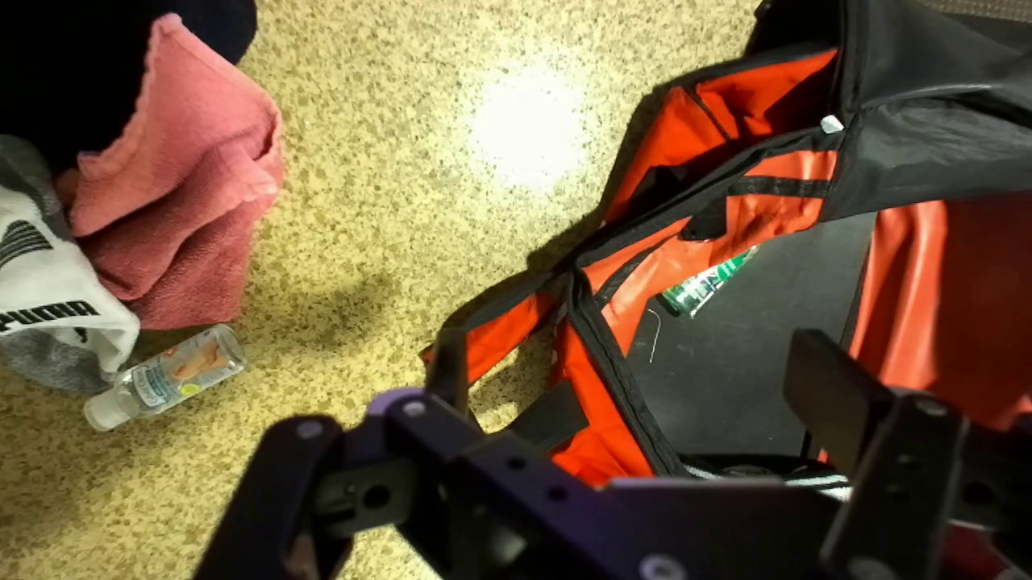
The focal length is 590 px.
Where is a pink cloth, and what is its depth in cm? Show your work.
Pixel: (177, 190)
Edge pixels: (133, 311), (218, 55)
Apparent span = √((218 - 133)² + (311 - 55)²) = 270 px
Real span ≈ 16.8 cm
Depth = focal length · real span / apparent span = 590 · 16.8 / 270 = 36.7 cm
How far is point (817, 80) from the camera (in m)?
0.399
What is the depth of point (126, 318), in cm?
36.2
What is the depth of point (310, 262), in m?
0.418
